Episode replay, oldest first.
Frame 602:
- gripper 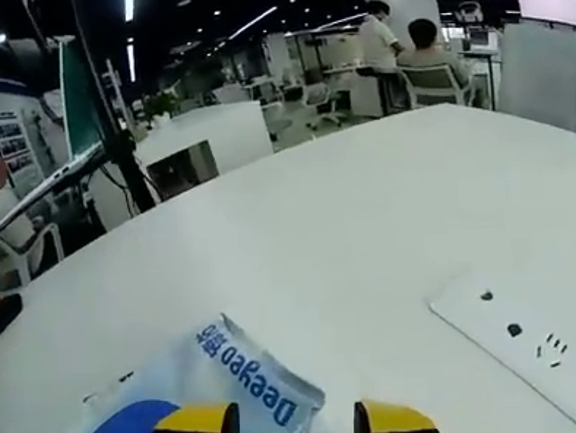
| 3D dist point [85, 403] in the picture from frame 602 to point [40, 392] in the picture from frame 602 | 0.090m |
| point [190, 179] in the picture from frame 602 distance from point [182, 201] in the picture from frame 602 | 1.717m |
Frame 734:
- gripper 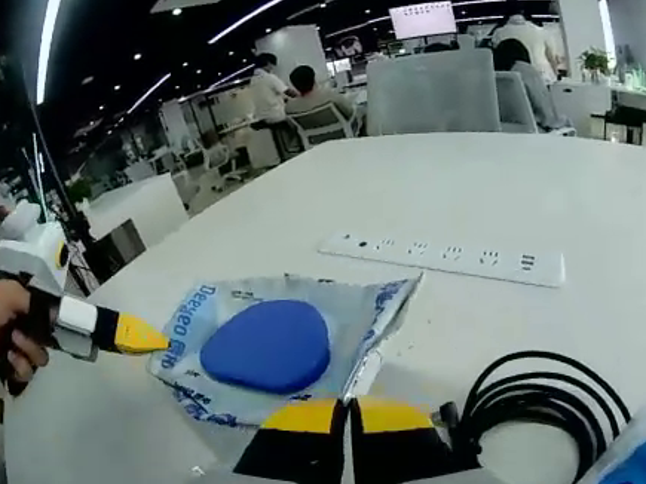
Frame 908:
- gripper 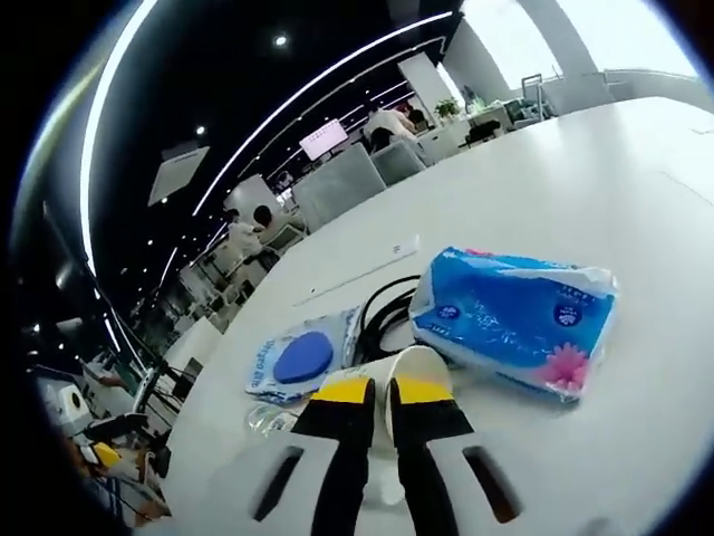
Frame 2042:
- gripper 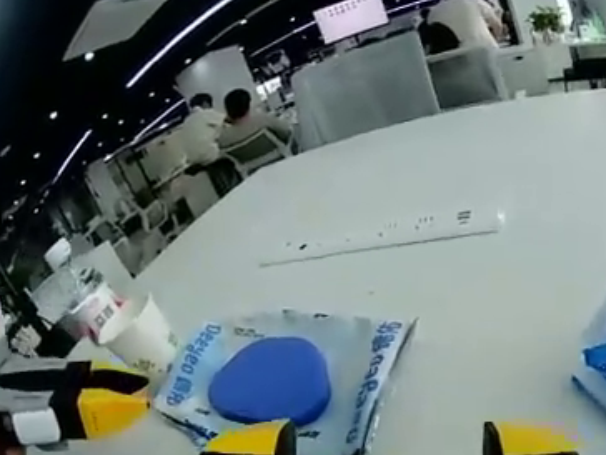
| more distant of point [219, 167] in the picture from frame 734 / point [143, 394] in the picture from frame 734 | point [219, 167] in the picture from frame 734 |
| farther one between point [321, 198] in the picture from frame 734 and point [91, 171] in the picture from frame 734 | point [91, 171] in the picture from frame 734 |
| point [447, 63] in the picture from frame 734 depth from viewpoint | 0.856m |
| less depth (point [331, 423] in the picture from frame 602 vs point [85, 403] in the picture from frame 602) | point [331, 423] in the picture from frame 602 |
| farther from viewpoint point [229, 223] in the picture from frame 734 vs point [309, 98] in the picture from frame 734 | point [309, 98] in the picture from frame 734 |
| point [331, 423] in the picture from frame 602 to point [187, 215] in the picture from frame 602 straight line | 0.371m |
